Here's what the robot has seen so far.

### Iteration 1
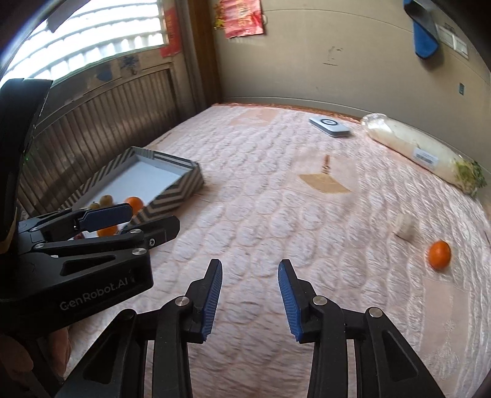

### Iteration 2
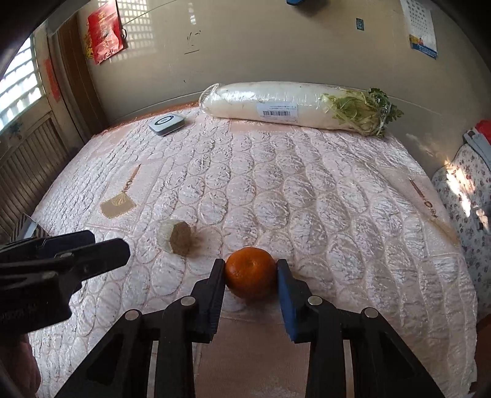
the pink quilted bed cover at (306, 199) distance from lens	16.8 centimeters.
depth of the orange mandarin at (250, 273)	10.3 centimeters.
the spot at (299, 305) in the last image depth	7.3 centimeters.
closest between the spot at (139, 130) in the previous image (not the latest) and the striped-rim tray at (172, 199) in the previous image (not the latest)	The striped-rim tray at (172, 199) in the previous image (not the latest).
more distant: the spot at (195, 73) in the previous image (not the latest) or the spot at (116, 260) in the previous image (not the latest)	The spot at (195, 73) in the previous image (not the latest).
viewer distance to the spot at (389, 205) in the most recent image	14.5 centimeters.
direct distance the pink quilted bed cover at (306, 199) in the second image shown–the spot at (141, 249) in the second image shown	16.1 centimeters.
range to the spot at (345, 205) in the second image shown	15.8 centimeters.
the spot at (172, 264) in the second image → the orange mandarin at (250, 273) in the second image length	7.6 centimeters.
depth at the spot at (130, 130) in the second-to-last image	45.3 centimeters.
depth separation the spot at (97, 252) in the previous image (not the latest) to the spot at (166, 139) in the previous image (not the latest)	34.1 centimeters.
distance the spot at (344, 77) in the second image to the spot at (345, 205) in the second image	60.3 centimeters.
